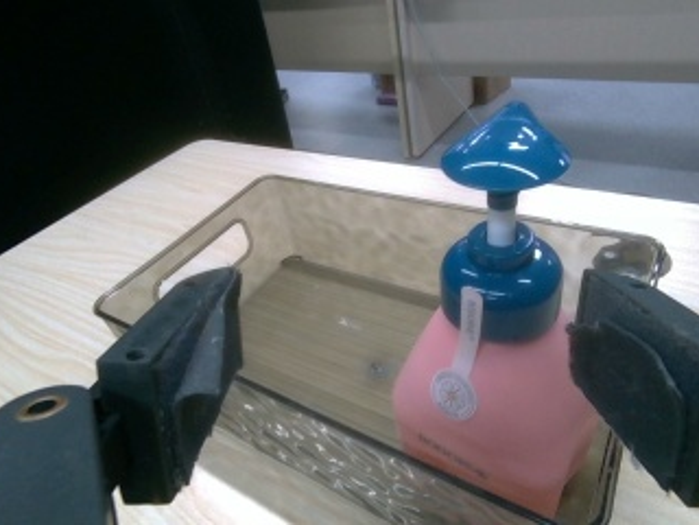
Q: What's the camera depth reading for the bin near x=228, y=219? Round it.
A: about 0.33 m
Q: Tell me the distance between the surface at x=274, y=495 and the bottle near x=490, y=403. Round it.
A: about 0.15 m
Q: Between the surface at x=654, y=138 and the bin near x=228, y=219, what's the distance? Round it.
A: about 1.95 m
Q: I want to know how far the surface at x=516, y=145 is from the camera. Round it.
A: about 0.13 m
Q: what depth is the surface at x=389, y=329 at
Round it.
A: about 0.32 m
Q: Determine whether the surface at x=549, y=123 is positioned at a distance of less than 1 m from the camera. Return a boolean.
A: false
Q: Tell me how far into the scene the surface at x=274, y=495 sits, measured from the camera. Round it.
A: about 0.24 m
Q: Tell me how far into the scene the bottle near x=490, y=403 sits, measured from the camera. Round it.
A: about 0.15 m
